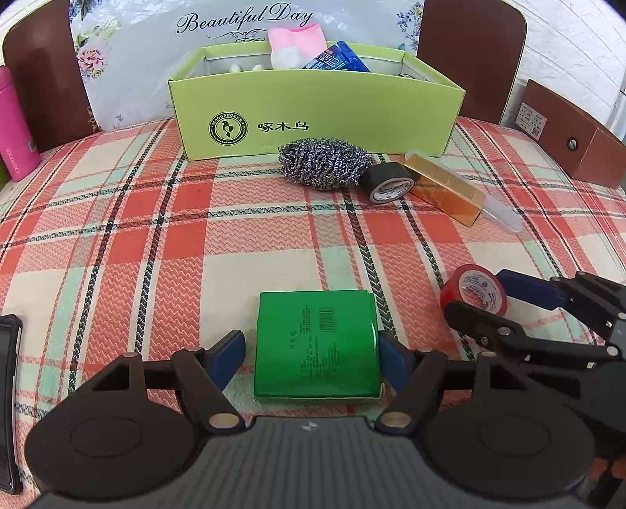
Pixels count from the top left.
Measured in real life, the narrower of the green pack seen at (316, 340) and the black tape roll seen at (385, 183) is the black tape roll.
Left/right direction to push the green box seen at (225, 112) to the black tape roll seen at (385, 183): right.
toward the green box seen at (225, 112), the camera-relative depth direction for the green pack seen at (316, 340): farther
To get the green pack seen at (316, 340) to the position of the black tape roll seen at (385, 183), move it in camera terms 5.7 cm right, 10.0 cm up and 8.2 cm forward.
Vertical direction of the green pack seen at (316, 340) from the green box seen at (225, 112) in the frame: down
